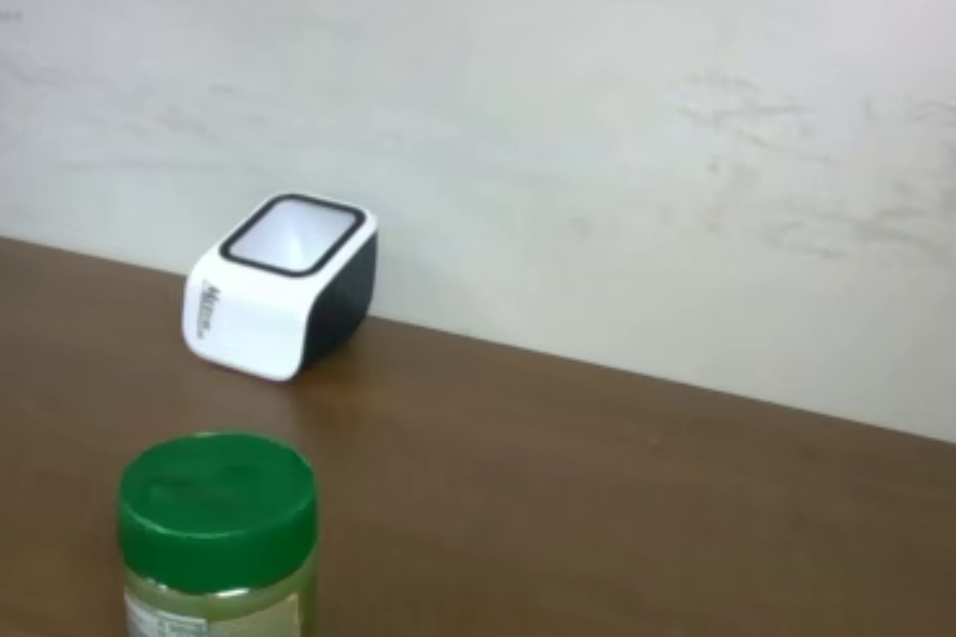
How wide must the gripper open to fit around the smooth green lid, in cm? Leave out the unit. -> 6.1
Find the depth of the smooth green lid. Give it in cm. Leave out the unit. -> 27.7
